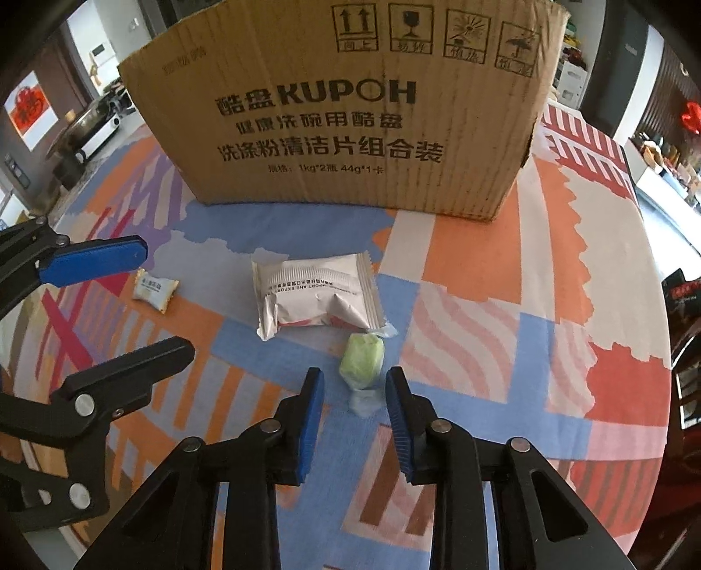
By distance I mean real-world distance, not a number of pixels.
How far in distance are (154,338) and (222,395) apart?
0.073m

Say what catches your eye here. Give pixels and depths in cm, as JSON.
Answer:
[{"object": "white snack packet", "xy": [319, 295], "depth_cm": 12.3}, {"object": "small yellow-edged candy", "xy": [154, 290], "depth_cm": 15.6}, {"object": "green wrapped candy", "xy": [362, 358], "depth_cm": 12.2}]

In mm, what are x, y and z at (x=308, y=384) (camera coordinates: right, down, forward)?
(-18, 33, 103)

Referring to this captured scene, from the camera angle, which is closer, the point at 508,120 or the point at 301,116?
the point at 508,120

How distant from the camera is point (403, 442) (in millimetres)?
81

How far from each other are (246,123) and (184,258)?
11.2cm

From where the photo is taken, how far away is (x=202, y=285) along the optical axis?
16.2 centimetres

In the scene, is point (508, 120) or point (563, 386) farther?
point (563, 386)

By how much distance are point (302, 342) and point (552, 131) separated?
1.223 ft

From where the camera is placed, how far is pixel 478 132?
0.328 ft

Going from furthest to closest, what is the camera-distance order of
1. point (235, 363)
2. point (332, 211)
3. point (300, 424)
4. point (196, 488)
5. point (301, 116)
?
1. point (332, 211)
2. point (235, 363)
3. point (301, 116)
4. point (300, 424)
5. point (196, 488)

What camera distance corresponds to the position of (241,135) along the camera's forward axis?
0.124 m

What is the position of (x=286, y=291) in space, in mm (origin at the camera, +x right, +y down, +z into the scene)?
(-31, -5, 121)

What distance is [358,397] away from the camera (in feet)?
0.412

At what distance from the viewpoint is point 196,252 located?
0.175 metres

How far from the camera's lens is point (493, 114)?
0.088 meters

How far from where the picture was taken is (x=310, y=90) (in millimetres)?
95

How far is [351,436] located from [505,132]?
16.3 cm
